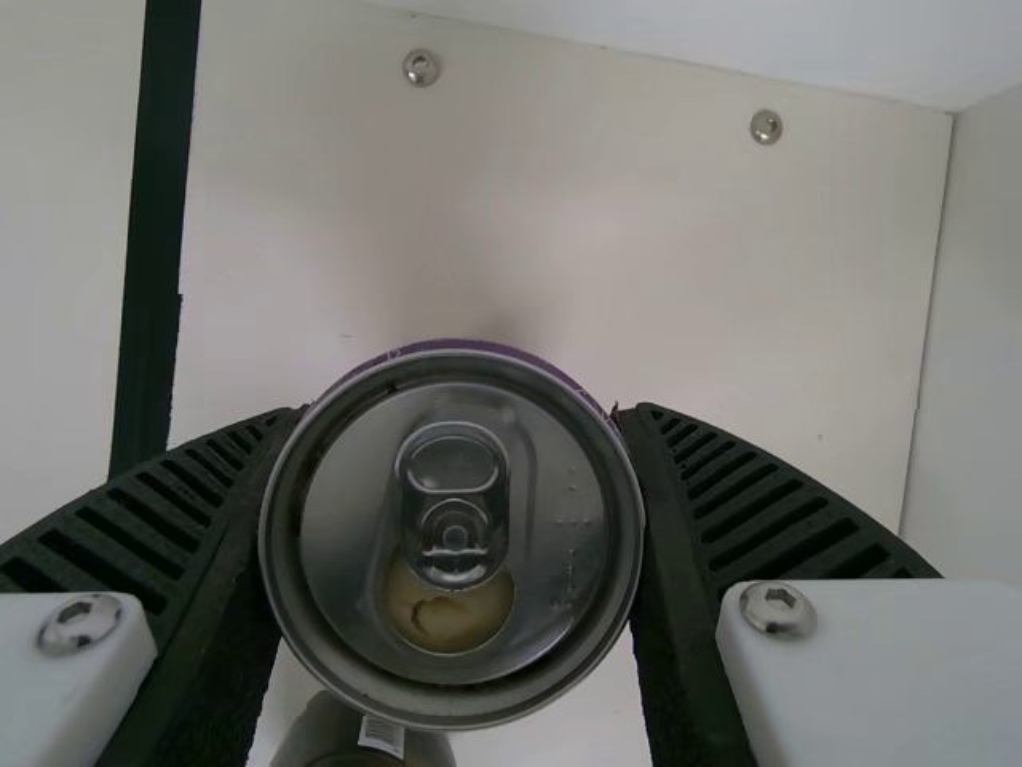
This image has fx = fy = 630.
How wide do my fingers need to spread to hold the can at (452,523)? Measure in cm. Format: JSON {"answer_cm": 5.2}
